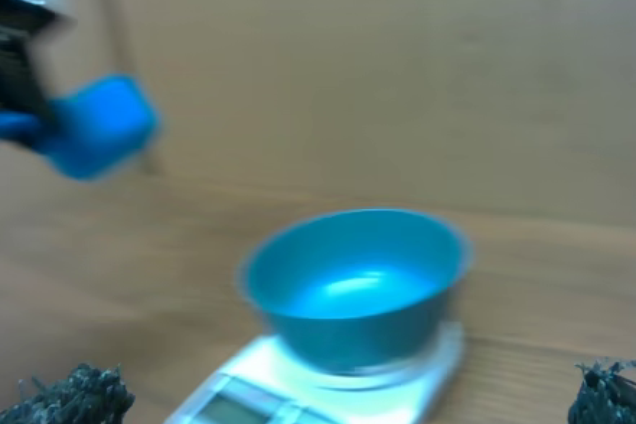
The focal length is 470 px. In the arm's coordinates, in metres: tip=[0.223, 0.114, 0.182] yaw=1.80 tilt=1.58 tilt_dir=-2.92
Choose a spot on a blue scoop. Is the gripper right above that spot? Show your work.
Blue scoop: pixel (110, 121)
Where the gripper would land: below the image
Error right in the image ≈ -0.169 m
Error up in the image ≈ 0.255 m
Image right, in the arm's axes = (cos(yaw), sin(yaw)) = (cos(1.80), sin(1.80)) = (-0.227, 0.974)
Image up, in the arm's axes = (-sin(yaw), cos(yaw)) = (-0.974, -0.227)
Move = error right · image right + error up · image up = -0.169 · (-0.227, 0.974) + 0.255 · (-0.974, -0.227) = (-0.210, -0.222) m
Goal = tip + move = (0.223, 0.114) + (-0.210, -0.222) = (0.013, -0.108) m
Distance to move = √((-0.210)² + (-0.222)²) = 0.306 m
Lined up (within 0.02 m)? 0.306 ≥ 0.02, so no
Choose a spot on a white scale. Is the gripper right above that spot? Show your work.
White scale: pixel (279, 423)
Where the gripper would land: below the image
Error right in the image ≈ -0.070 m
Error up in the image ≈ 0.163 m
Image right, in the arm's axes = (cos(yaw), sin(yaw)) = (cos(1.80), sin(1.80)) = (-0.227, 0.974)
Image up, in the arm's axes = (-sin(yaw), cos(yaw)) = (-0.974, -0.227)
Move = error right · image right + error up · image up = -0.070 · (-0.227, 0.974) + 0.163 · (-0.974, -0.227) = (-0.143, -0.105) m
Goal = tip + move = (0.223, 0.114) + (-0.143, -0.105) = (0.080, 0.009) m
Distance to move = √((-0.143)² + (-0.105)²) = 0.177 m
Lined up (within 0.02 m)? 0.177 ≥ 0.02, so no
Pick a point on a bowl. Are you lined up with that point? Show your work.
Bowl: pixel (349, 279)
Where the gripper would land: below the image
Error right in the image ≈ -0.019 m
Error up in the image ≈ 0.297 m
Image right, in the arm's axes = (cos(yaw), sin(yaw)) = (cos(1.80), sin(1.80)) = (-0.227, 0.974)
Image up, in the arm's axes = (-sin(yaw), cos(yaw)) = (-0.974, -0.227)
Move = error right · image right + error up · image up = -0.019 · (-0.227, 0.974) + 0.297 · (-0.974, -0.227) = (-0.285, -0.086) m
Goal = tip + move = (0.223, 0.114) + (-0.285, -0.086) = (-0.062, 0.028) m
Distance to move = √((-0.285)² + (-0.086)²) = 0.298 m
Lined up (within 0.02 m)? 0.298 ≥ 0.02, so no
